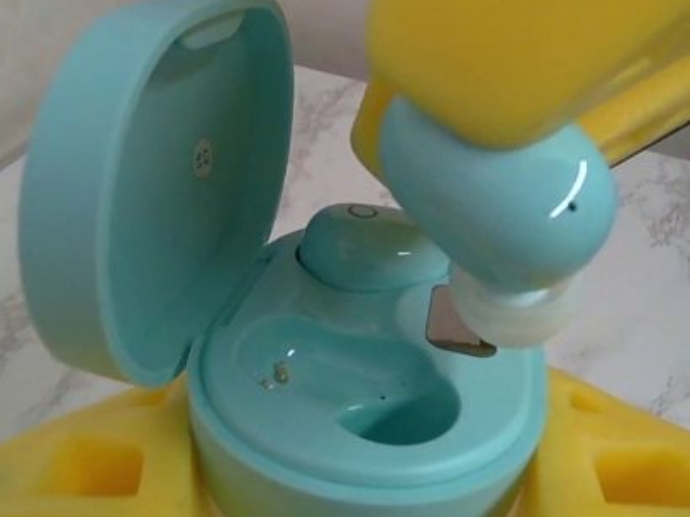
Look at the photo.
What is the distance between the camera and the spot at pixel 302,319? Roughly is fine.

0.09 m

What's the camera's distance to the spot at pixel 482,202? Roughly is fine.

0.05 m

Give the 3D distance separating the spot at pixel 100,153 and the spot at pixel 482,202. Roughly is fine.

0.03 m

